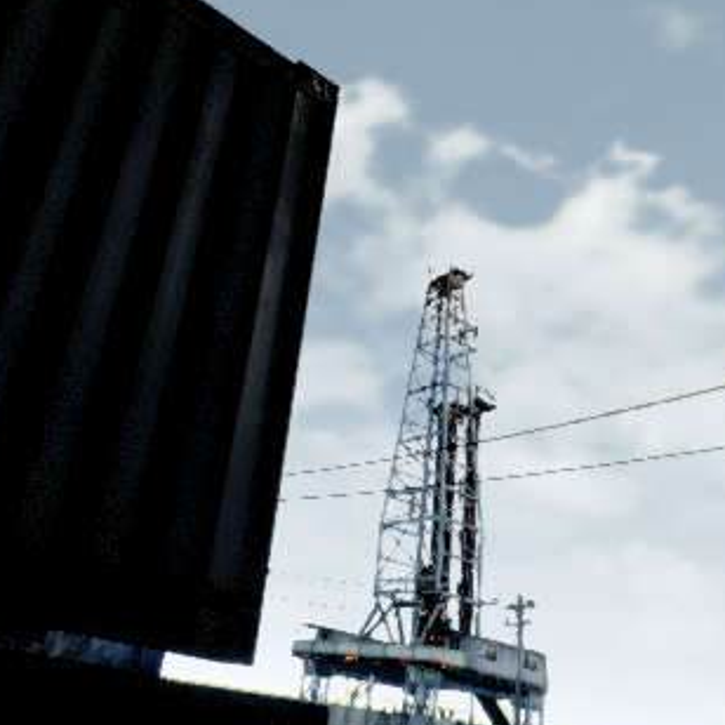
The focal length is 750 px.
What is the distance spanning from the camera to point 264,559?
308cm

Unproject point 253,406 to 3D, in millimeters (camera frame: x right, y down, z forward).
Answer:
(-495, 186, 3237)

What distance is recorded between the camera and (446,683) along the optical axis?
43.2m

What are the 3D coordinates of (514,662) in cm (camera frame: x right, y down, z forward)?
(838, 1731, 4539)

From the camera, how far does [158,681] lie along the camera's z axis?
9.83 m

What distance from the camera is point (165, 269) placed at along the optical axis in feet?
10.4

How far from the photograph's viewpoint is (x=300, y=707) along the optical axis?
11.2m

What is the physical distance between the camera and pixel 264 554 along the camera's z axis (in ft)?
10.1

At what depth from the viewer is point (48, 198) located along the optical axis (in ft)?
9.42

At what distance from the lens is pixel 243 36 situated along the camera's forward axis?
384 centimetres

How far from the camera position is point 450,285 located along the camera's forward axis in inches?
2353
